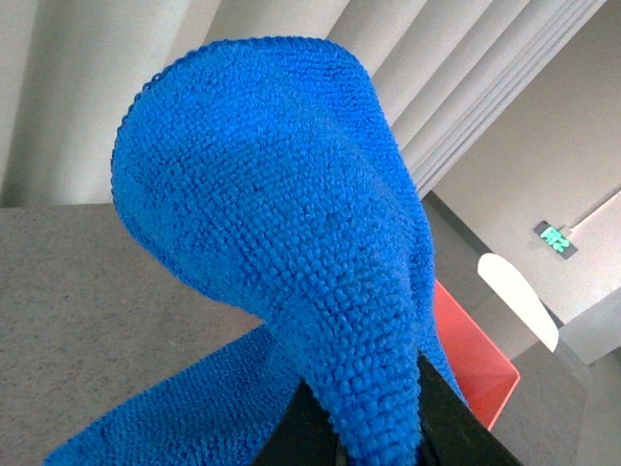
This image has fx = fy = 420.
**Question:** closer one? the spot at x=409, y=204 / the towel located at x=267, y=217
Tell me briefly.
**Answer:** It's the towel located at x=267, y=217.

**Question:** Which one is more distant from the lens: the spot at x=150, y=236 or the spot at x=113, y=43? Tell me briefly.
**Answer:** The spot at x=113, y=43 is the farther one.

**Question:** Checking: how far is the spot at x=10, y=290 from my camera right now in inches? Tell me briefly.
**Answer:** Estimated at 14.7 in.

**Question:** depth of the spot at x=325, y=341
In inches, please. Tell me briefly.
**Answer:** 2.8 in from the camera.

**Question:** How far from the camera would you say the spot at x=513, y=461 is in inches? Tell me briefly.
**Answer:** Around 2.3 in.

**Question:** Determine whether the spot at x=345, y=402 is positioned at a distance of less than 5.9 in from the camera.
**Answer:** Yes.

